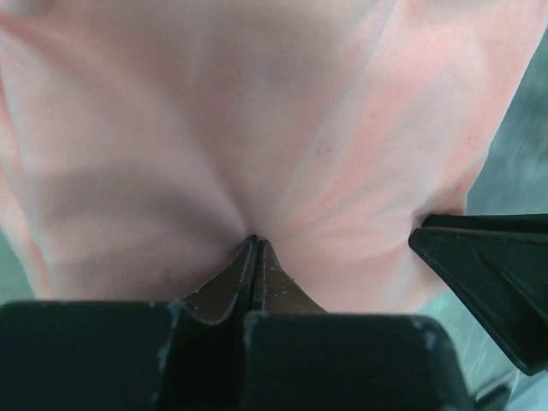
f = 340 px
depth at the spot at (x=71, y=65): 96 millimeters
far object the spot at (x=51, y=180) vs the spot at (x=474, y=71): the spot at (x=474, y=71)
larger camera distance the spot at (x=29, y=186) or the spot at (x=172, y=268): the spot at (x=172, y=268)
the spot at (x=209, y=117) z-depth: 120 millimeters
range to the spot at (x=427, y=80): 157 millimeters
